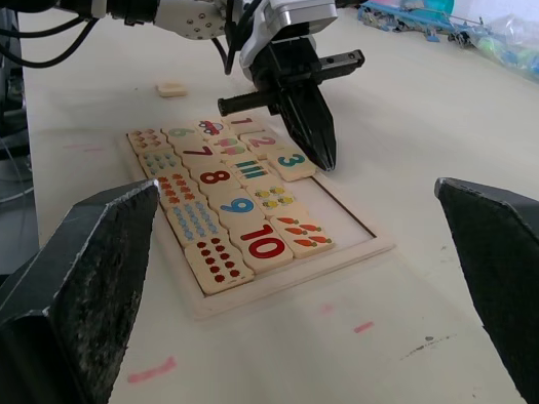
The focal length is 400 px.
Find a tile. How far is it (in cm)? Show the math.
Location: (215, 260)
Edges: (195, 276), (240, 252)
Size in pixels = √((240 − 195)² + (276 − 252)²) = 51 px
Physical size ≈ 2.9 cm
Distance from the camera = focal length × physical size / size in pixels = 400 × 2.9 / 51 = 22.7 cm
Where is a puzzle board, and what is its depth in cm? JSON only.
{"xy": [242, 233], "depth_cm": 23.9}
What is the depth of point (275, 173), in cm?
29.9
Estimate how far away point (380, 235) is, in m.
0.252
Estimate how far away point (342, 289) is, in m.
0.213
